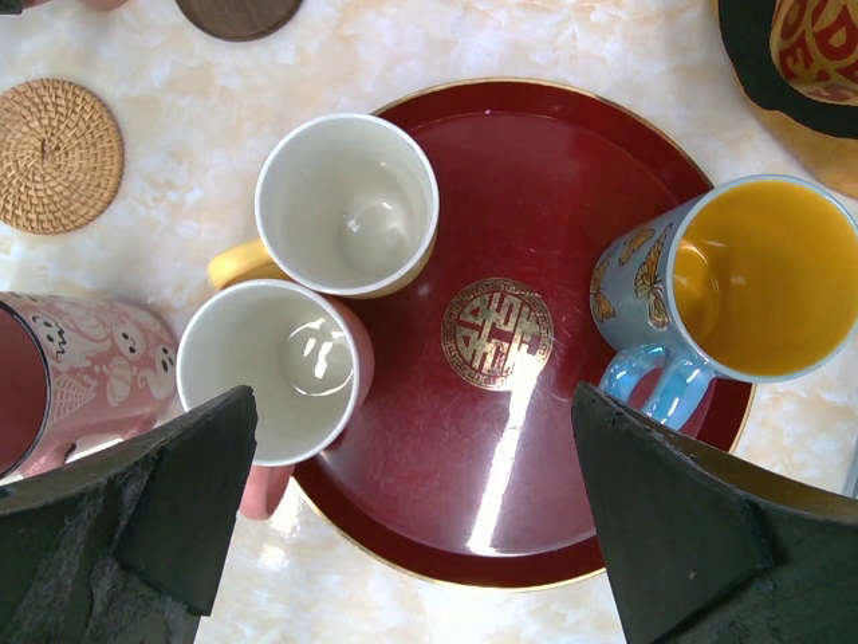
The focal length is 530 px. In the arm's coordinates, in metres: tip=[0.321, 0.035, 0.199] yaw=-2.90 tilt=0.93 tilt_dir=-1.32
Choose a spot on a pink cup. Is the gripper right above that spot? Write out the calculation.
Pink cup: at (272, 336)
Where the gripper would land: (424, 374)
Error right in the picture ≈ -0.086 m
Error up in the picture ≈ 0.022 m
Picture right, in the arm's axes = (cos(yaw), sin(yaw)) = (cos(-2.90), sin(-2.90)) = (-0.971, -0.239)
Picture up, in the arm's axes = (-sin(yaw), cos(yaw)) = (0.239, -0.971)
Move = error right · picture right + error up · picture up = -0.086 · (-0.971, -0.239) + 0.022 · (0.239, -0.971) = (0.089, -0.001) m
Target = tip + move = (0.321, 0.035) + (0.089, -0.001) = (0.410, 0.034) m
Length of the move = √(0.089² + (-0.001)²) = 0.089 m
Lined up (within 0.02 m)? 0.089 ≥ 0.02, so no
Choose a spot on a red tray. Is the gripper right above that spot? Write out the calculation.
Red tray: at (451, 476)
Where the gripper would land: (424, 374)
Error right in the picture ≈ 0.016 m
Error up in the picture ≈ -0.065 m
Picture right, in the arm's axes = (cos(yaw), sin(yaw)) = (cos(-2.90), sin(-2.90)) = (-0.971, -0.239)
Picture up, in the arm's axes = (-sin(yaw), cos(yaw)) = (0.239, -0.971)
Move = error right · picture right + error up · picture up = 0.016 · (-0.971, -0.239) + (-0.065) · (0.239, -0.971) = (-0.031, 0.059) m
Target = tip + move = (0.321, 0.035) + (-0.031, 0.059) = (0.290, 0.094) m
Length of the move = √((-0.031)² + 0.059²) = 0.067 m
Lined up (within 0.02 m)? 0.067 ≥ 0.02, so no
